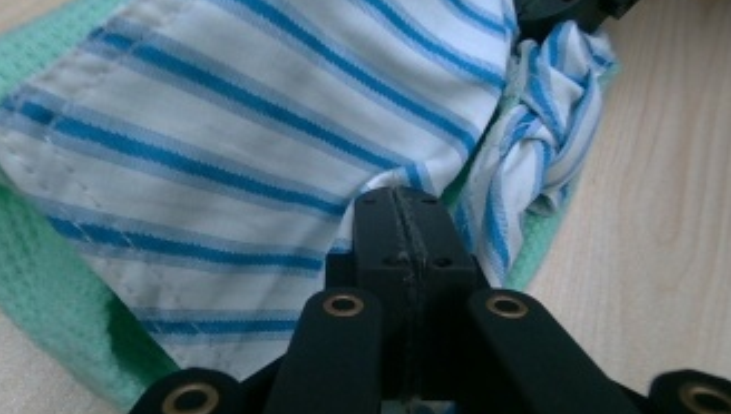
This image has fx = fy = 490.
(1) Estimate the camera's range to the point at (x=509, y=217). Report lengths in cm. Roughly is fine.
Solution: The depth is 10 cm.
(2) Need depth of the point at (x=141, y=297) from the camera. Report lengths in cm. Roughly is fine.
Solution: Roughly 8 cm from the viewpoint.
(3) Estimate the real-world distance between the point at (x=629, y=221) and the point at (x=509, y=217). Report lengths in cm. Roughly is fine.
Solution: Straight line: 6 cm.
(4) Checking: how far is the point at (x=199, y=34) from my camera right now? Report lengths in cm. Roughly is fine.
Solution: 8 cm from the camera.
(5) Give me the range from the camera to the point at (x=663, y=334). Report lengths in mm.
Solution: Depth: 128 mm.
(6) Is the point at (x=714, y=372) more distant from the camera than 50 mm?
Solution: Yes.
